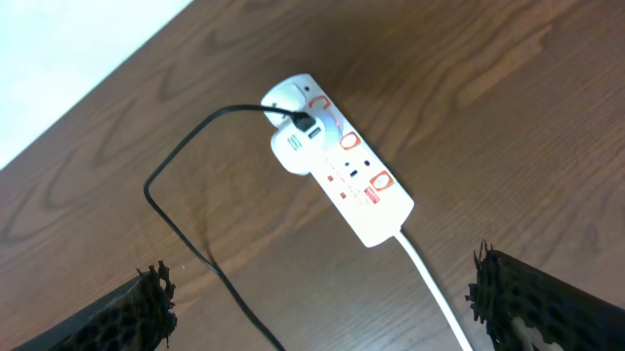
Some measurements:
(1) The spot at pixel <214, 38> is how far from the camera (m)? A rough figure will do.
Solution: 0.43 meters.
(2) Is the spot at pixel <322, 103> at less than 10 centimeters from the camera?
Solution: No.
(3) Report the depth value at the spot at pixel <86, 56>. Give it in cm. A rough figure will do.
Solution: 43 centimeters.
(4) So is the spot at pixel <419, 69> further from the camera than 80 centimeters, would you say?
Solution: No.
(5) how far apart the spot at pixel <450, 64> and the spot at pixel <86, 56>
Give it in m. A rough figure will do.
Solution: 0.47 meters.
